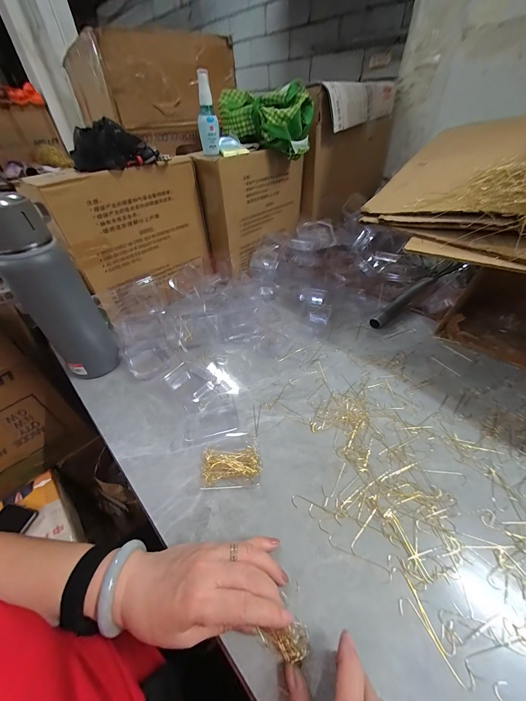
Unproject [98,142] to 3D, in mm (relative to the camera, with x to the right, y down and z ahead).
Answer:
(-275, -347, 438)

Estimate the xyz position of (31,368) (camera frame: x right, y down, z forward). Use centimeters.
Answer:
(-48.1, 3.8, 54.5)

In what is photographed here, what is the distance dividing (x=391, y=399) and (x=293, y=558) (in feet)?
0.852

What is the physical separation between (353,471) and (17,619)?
1.069 ft

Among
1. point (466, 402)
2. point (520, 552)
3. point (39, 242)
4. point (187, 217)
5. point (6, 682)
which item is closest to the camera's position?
point (6, 682)

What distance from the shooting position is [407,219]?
1.345 feet

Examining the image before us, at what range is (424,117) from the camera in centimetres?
74.4

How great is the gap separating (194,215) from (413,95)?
0.723 m

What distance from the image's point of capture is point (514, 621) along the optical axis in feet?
0.766

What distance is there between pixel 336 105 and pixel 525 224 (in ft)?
1.667

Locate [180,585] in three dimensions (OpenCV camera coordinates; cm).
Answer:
(-6.8, 19.5, 21.8)

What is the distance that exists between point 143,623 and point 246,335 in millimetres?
403

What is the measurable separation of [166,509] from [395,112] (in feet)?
3.707

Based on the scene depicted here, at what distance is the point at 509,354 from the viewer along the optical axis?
18.58 inches

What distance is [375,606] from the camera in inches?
9.55

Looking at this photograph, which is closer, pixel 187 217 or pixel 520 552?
pixel 520 552

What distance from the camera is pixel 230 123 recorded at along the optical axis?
0.585m

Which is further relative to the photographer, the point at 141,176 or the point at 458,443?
the point at 141,176

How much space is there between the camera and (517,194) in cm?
33.9

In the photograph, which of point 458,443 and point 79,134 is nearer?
point 458,443

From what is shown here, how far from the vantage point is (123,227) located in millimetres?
492

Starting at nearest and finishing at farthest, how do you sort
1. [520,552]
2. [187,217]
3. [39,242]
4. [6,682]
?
[6,682], [520,552], [39,242], [187,217]

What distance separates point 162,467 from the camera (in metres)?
0.344
